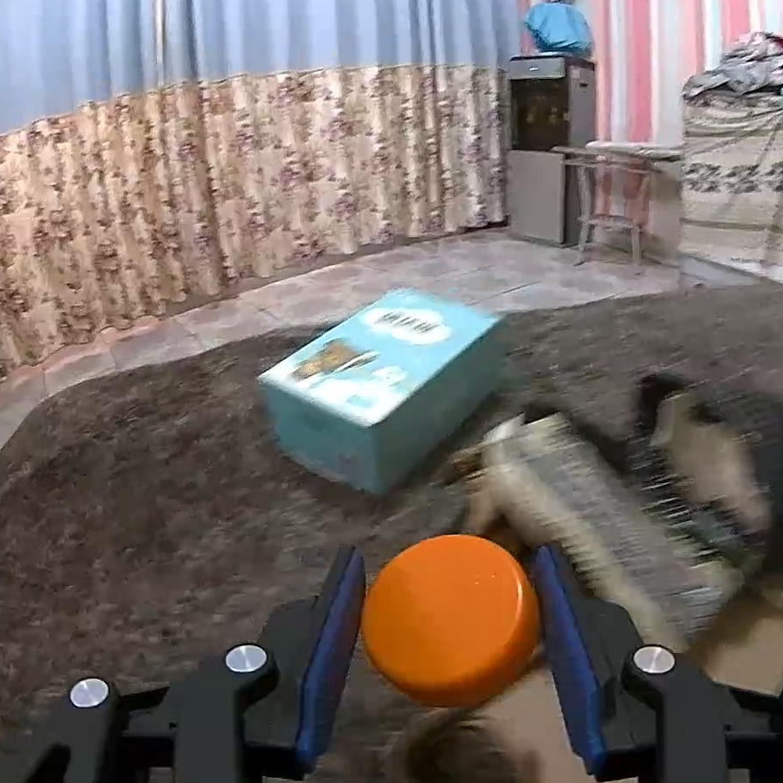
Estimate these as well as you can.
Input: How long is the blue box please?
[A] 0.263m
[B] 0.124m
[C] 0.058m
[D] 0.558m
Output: [B]
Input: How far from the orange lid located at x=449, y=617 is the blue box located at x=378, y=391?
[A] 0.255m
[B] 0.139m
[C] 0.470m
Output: [B]
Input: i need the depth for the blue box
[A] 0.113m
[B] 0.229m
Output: [B]
